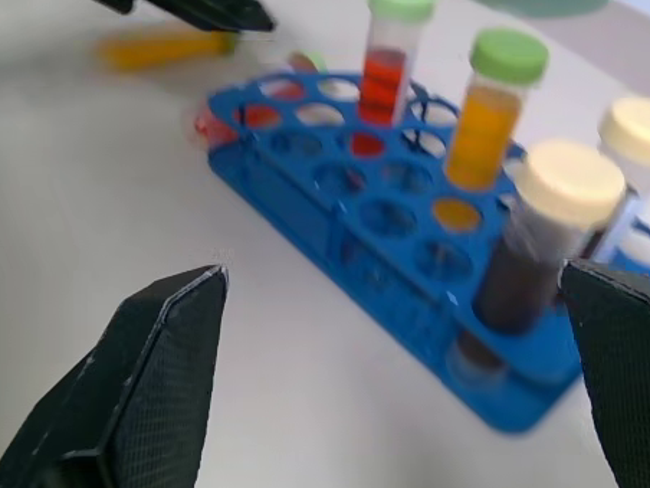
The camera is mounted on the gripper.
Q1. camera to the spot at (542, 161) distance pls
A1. 19.3 centimeters

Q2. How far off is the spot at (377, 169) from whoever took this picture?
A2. 30.2 centimeters

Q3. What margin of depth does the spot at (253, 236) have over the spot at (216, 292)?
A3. 22.2 centimeters

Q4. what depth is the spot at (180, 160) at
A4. 35.7 centimeters

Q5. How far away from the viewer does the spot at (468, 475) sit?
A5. 22.8 centimeters

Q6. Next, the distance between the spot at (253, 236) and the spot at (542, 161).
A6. 17.0 centimeters

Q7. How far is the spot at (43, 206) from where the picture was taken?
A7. 31.3 centimeters

